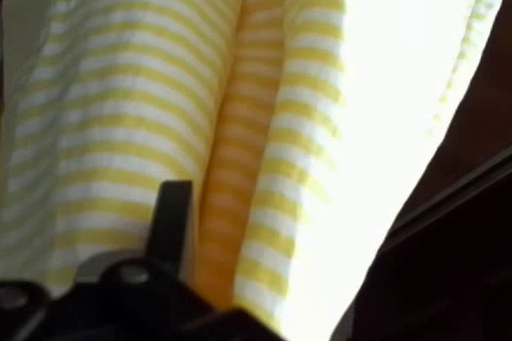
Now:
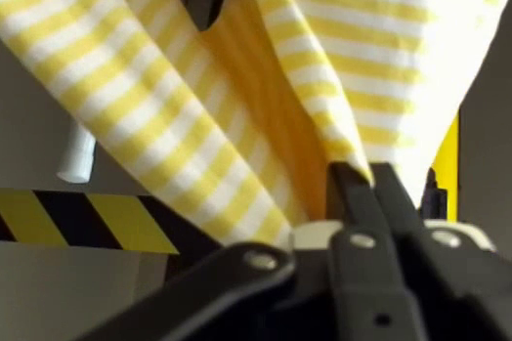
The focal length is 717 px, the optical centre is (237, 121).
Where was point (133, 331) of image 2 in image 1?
on the gripper
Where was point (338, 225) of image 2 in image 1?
on the gripper
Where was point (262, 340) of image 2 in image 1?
on the gripper
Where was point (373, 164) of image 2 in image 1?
moved
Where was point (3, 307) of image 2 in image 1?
out of view
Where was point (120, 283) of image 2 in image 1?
out of view
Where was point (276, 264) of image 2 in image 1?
on the gripper
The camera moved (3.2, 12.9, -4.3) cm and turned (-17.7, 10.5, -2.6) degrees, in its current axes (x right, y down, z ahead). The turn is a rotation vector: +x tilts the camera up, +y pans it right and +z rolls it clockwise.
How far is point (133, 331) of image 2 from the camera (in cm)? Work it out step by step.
In image 1: it moves with the camera, so can't triangulate
Depth ~ 10.2 cm
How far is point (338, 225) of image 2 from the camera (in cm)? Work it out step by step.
In image 1: it moves with the camera, so can't triangulate
Depth ~ 14.0 cm
